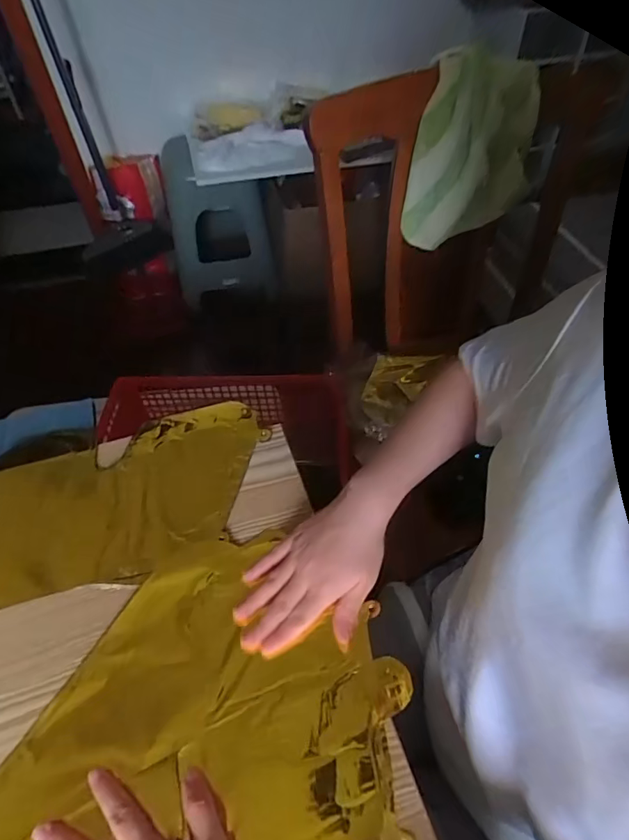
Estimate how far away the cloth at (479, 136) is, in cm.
82.1
